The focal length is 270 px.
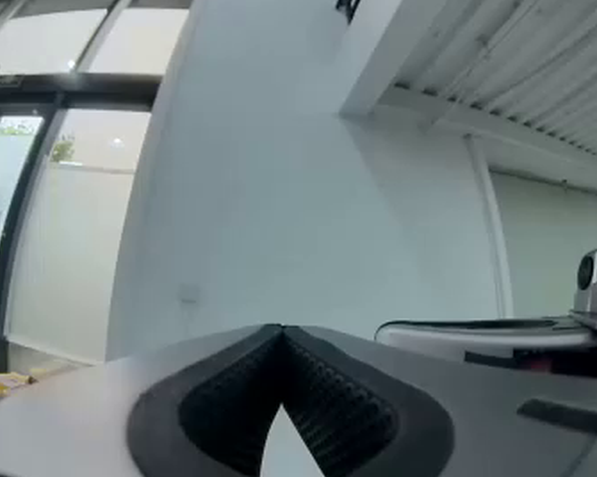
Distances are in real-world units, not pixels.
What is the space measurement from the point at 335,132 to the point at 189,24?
4.625 feet

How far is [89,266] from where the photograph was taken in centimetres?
138.1

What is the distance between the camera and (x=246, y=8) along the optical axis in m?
1.690

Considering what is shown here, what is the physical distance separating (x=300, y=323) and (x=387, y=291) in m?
0.510

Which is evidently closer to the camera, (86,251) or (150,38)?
(86,251)

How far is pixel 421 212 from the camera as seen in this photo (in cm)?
162.3

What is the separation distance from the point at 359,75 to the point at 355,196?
0.700 m

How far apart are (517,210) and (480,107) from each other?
3.439ft

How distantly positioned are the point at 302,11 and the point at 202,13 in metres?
0.861

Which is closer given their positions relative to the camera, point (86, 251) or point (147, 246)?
point (147, 246)

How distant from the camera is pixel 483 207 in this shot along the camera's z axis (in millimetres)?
1799

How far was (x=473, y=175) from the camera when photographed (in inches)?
72.40

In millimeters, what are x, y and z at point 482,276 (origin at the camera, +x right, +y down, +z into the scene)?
(1223, 287, 1652)

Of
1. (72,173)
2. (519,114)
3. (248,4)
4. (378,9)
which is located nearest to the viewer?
(378,9)

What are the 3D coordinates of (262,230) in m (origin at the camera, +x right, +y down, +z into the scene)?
(-0.179, -0.039, 1.351)

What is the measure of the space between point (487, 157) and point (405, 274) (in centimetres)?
152.4

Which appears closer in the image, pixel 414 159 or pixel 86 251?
pixel 86 251

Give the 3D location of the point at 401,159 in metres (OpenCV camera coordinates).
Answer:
(0.691, -0.508, 1.677)

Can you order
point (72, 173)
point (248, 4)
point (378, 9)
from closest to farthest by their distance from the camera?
1. point (378, 9)
2. point (72, 173)
3. point (248, 4)

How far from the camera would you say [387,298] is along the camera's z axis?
144.4 centimetres

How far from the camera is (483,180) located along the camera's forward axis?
182.9 cm

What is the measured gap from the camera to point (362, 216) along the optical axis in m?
1.510

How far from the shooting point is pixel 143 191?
48.27 inches
